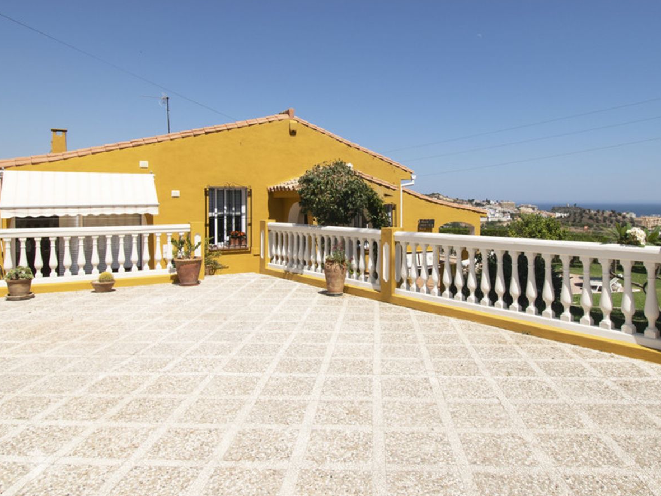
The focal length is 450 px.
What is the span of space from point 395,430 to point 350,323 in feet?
11.8

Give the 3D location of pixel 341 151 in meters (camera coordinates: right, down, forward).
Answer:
(0.48, -4.03, 18.43)

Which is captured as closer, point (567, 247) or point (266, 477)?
point (266, 477)

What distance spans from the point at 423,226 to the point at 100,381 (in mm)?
16794

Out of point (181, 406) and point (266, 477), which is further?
point (181, 406)

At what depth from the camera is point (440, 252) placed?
28.3 ft

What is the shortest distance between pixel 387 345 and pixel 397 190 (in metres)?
13.6

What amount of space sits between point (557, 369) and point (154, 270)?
977 centimetres

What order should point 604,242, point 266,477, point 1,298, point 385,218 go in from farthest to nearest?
point 385,218 > point 1,298 > point 604,242 > point 266,477

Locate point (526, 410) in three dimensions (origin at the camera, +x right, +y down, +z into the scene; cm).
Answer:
(191, 156, 446)

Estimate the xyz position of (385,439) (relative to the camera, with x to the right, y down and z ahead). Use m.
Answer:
(0.48, 1.61, 4.00)

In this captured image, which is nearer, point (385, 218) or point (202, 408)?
point (202, 408)

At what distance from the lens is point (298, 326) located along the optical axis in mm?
7651

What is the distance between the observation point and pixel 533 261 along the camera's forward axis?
22.2ft

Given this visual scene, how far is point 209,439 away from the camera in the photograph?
13.4 feet

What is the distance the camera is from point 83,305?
9384 mm

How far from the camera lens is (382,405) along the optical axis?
4650 mm

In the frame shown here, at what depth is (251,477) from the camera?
3525mm

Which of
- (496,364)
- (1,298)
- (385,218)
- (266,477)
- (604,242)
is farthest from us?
(385,218)

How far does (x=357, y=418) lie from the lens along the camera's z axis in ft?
14.4

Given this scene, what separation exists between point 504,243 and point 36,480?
20.2ft

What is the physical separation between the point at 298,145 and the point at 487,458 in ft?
46.8

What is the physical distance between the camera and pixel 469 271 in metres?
7.56
